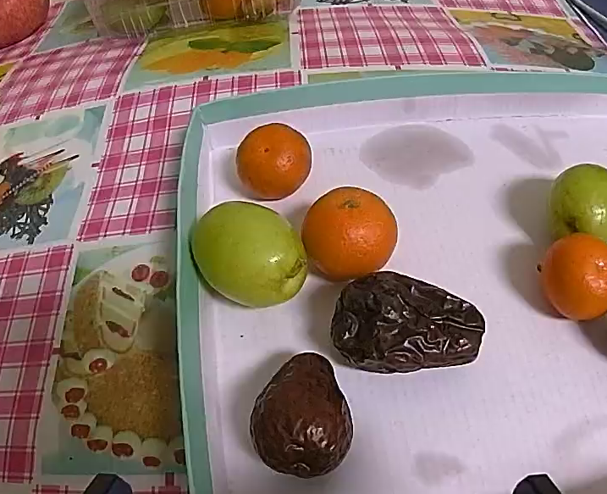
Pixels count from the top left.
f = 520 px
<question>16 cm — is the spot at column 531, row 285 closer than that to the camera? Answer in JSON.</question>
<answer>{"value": false}</answer>
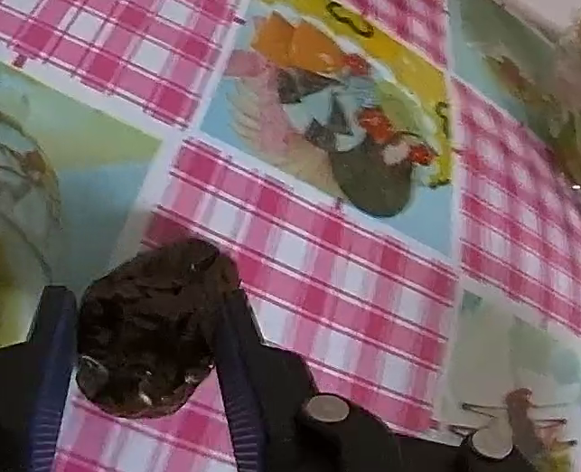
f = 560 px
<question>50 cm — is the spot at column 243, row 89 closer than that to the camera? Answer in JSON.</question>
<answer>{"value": true}</answer>
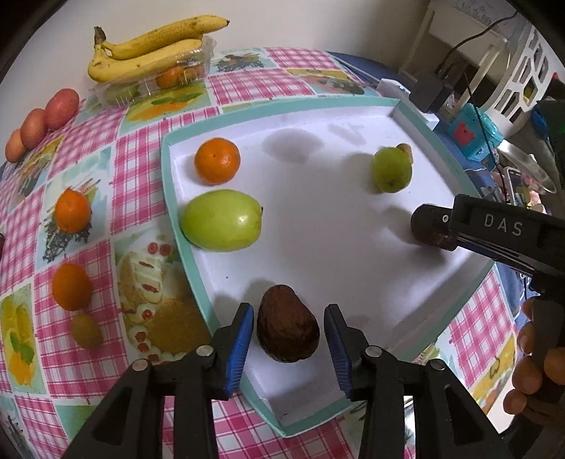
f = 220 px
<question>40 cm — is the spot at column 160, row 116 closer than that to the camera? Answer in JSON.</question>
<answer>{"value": true}</answer>
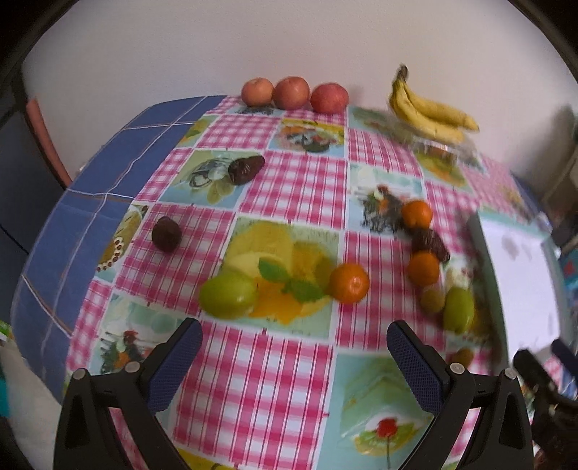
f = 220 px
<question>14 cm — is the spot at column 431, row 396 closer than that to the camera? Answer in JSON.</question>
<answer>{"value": true}</answer>
